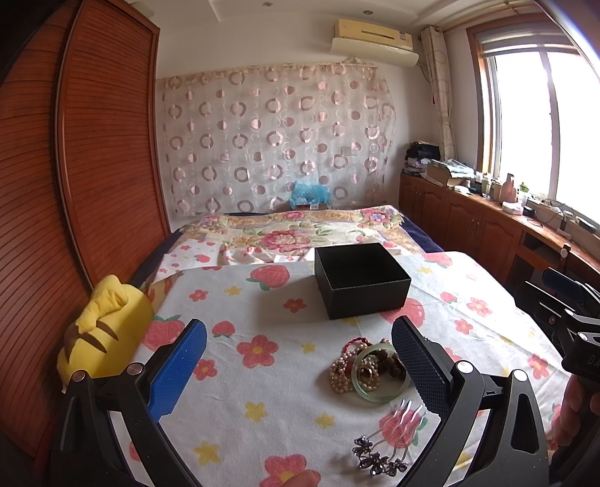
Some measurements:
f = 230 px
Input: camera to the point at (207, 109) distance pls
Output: 1.693 m
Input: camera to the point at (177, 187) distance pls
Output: 1.991 m
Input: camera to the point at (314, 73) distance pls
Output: 1.638 m
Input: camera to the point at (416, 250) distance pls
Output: 1.098 m
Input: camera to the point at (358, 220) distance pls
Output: 1.464 m
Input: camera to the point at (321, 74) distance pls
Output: 1.647 m
